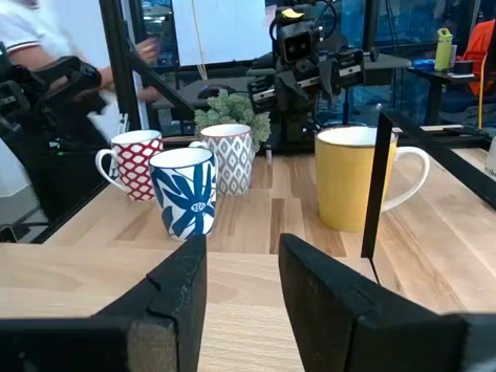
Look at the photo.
Determine, in the wrist camera frame, whether the TCP must shift up or down to point straight at the wooden board near column 29, row 281.
A: up
B: down
Answer:
B: down
Measure how far the yellow mug near column 337, row 166 is from the gripper's fingertips.
A: 972 mm
B: 324 mm
C: 561 mm
D: 187 mm
Answer:
B: 324 mm
Gripper needs to go left or right to reach the wooden board near column 29, row 281?
A: left
B: right
Answer:
A: left
Given the gripper's current pointing direction, how far ahead of the fingertips is the wooden board near column 29, row 281?
A: 170 mm
B: 81 mm
Answer:
A: 170 mm
